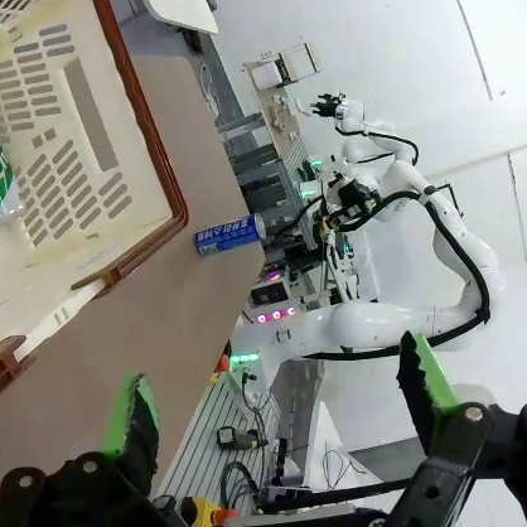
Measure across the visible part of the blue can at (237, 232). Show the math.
Real size ≈ 13.6 cm
Edges: (195, 245), (263, 225)
Size in the image = sqrt((263 - 195)^2 + (245 - 225)^2) = 71 px
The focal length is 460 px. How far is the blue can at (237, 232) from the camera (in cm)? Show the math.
Distance = focal length * real size / size in the image = 460 * 13.6 / 71 = 88.1 cm
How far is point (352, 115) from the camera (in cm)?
270.2
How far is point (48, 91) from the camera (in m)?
0.39
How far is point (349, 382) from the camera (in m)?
3.96
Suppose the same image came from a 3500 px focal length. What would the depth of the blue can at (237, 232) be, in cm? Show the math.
Distance = focal length * real size / size in the image = 3500 * 13.6 / 71 = 670.4 cm
